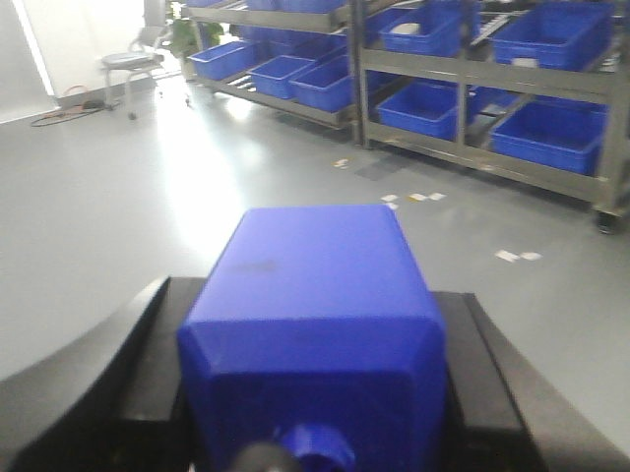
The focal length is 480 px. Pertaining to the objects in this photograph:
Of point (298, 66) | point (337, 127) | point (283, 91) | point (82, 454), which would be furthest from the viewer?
point (298, 66)

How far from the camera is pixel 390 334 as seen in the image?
0.07m

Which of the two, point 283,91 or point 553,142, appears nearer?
point 553,142

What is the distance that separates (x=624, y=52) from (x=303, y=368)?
195.0 cm

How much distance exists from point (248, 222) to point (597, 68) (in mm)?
2145

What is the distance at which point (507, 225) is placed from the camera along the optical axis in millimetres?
1972

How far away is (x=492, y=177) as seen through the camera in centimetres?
233.7

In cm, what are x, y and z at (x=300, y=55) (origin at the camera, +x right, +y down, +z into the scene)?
(-1.0, -115.3, 353.8)

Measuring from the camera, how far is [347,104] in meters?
2.84

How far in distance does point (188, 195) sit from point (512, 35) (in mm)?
1679

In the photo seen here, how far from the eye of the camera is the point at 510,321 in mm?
1514

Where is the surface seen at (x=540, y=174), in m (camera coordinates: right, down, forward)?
(0.978, -0.165, 2.011)

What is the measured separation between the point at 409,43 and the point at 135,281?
1.63m

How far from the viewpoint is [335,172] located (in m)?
2.61

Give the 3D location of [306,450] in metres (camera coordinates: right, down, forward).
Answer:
(0.001, 0.034, 0.070)

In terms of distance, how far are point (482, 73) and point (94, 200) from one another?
6.630ft

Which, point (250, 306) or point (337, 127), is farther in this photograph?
point (337, 127)

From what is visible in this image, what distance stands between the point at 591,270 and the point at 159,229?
1.76 meters

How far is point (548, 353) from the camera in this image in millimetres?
1386

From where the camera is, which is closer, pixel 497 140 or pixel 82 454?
pixel 82 454

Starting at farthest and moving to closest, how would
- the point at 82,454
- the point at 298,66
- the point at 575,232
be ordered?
1. the point at 298,66
2. the point at 575,232
3. the point at 82,454

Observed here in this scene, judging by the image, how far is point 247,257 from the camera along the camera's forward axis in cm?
9.5

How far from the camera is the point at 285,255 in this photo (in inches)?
3.72
